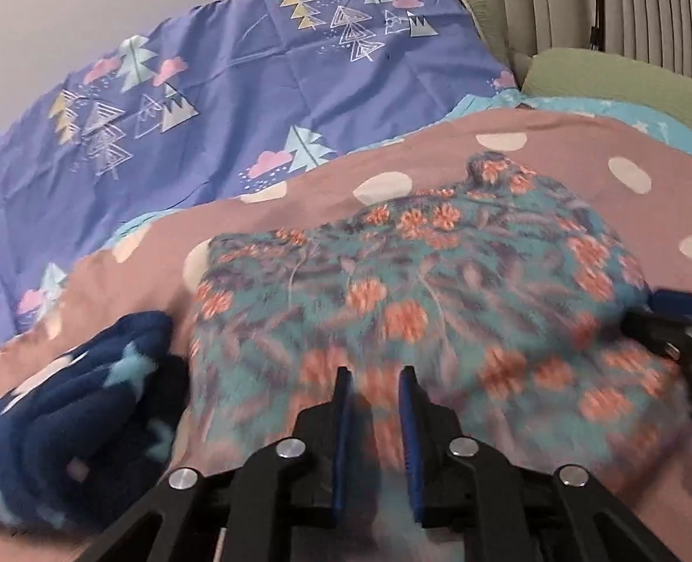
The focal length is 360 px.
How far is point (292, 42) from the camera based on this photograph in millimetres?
660

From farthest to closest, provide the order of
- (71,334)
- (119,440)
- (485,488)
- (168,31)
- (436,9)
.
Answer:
(436,9)
(168,31)
(71,334)
(119,440)
(485,488)

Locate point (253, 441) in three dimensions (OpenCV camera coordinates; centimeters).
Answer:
(-2.9, 4.8, 10.0)

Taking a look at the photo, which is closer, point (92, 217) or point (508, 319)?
point (508, 319)

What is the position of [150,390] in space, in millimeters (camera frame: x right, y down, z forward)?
(-150, 82, 236)

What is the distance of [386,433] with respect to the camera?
105mm

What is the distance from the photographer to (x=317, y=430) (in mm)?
88

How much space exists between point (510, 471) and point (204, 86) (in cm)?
78.4

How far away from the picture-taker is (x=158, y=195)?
624 mm

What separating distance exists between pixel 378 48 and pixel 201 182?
486 mm

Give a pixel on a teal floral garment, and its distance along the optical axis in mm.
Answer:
(443, 283), 146 mm

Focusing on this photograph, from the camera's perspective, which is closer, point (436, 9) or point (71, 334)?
point (71, 334)

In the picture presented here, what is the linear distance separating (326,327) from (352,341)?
0.045 feet

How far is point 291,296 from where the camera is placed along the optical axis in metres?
0.165

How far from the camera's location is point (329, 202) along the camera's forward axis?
0.396m

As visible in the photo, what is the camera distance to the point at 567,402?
3.93 inches

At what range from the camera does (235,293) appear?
0.581 ft

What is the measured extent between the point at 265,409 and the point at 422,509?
63mm

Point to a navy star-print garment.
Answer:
(68, 406)
